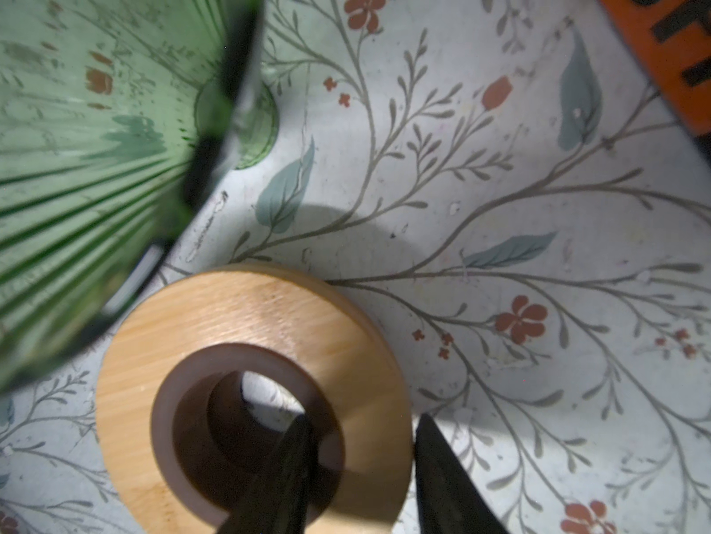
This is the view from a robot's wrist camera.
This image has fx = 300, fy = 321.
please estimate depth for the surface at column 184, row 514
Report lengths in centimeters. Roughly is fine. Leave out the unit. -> 10
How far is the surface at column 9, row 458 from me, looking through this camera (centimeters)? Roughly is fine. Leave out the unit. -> 14
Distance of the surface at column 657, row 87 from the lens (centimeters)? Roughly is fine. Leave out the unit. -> 8
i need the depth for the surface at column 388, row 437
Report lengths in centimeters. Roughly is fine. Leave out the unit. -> 8
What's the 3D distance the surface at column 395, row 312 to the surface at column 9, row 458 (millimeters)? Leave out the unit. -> 190
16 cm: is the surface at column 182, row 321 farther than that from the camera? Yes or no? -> No.
